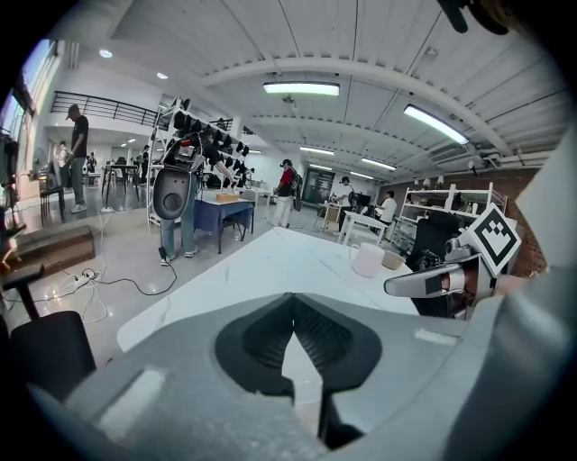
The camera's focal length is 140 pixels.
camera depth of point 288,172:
2721 mm
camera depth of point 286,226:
3207 mm
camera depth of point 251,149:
5213 mm
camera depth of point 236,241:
2066 mm
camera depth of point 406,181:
4112 mm
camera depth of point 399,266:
464 mm
